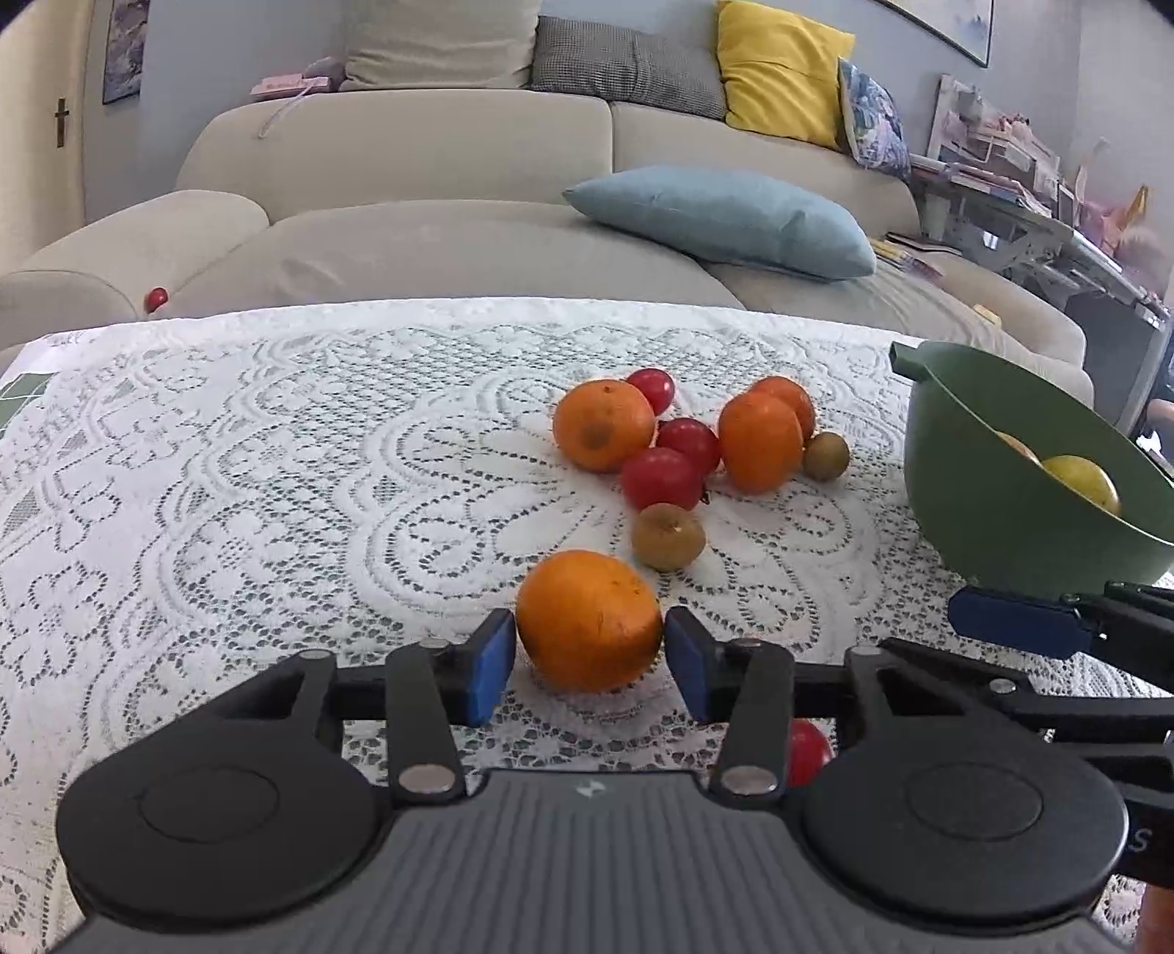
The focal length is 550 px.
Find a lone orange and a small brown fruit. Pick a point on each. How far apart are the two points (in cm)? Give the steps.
Lone orange: at (588, 621), depth ~ 13.7 cm
Small brown fruit: at (668, 536), depth ~ 20.2 cm
Offset across the image ~ 3.4 cm
Depth offset = 20.2 - 13.7 = 6.5 cm
Straight-line distance = sqrt(offset across the image**2 + depth offset**2) = sqrt(3.4**2 + 6.5**2) = 7.3 cm
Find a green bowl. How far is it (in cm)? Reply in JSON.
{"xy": [991, 507], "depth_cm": 18.3}
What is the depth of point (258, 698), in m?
0.08
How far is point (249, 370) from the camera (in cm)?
31.7
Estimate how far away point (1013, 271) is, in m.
1.22
